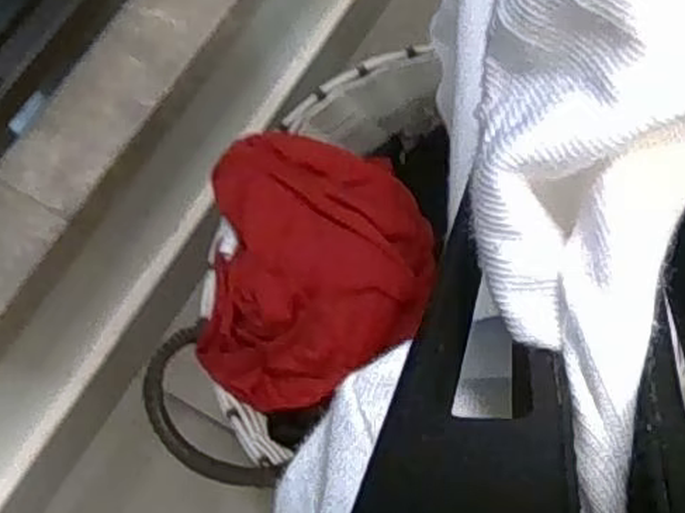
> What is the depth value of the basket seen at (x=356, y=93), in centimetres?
75.2 centimetres
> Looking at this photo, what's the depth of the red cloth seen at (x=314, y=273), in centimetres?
67.2 centimetres
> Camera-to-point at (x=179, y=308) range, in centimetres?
107.4 centimetres
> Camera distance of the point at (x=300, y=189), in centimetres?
68.1 centimetres
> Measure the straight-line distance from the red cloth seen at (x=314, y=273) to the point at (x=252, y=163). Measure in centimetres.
9.6 centimetres
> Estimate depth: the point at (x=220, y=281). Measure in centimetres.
71.0 centimetres
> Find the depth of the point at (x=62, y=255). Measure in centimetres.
85.1 centimetres
